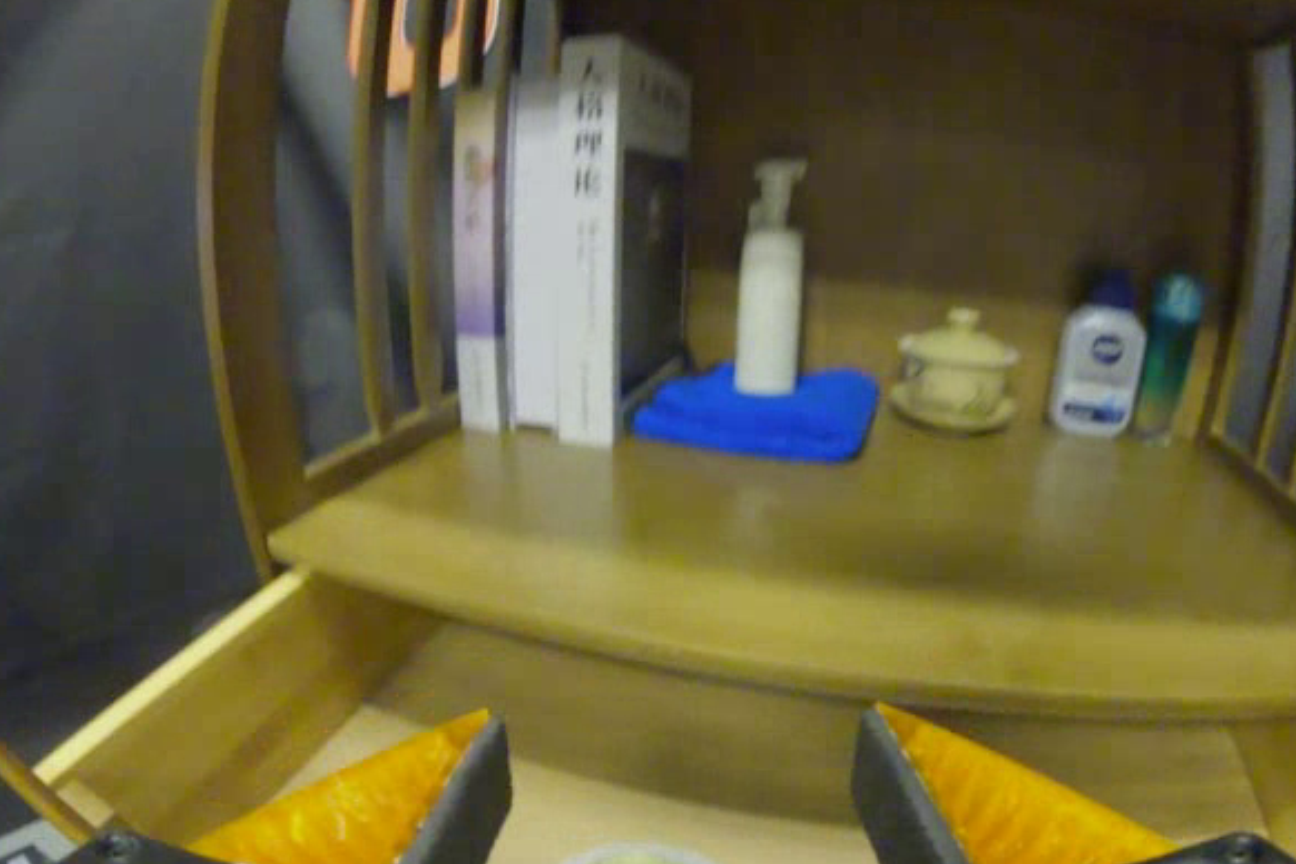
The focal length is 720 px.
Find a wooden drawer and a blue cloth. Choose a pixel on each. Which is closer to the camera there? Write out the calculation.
Wooden drawer: pixel (689, 760), depth ≈ 31.9 cm
Blue cloth: pixel (807, 426), depth ≈ 41.1 cm
Depths: 31.9 < 41.1
Answer: wooden drawer
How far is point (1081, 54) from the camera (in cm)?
39.8
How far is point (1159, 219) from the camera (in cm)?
42.7
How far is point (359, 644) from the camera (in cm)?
32.9
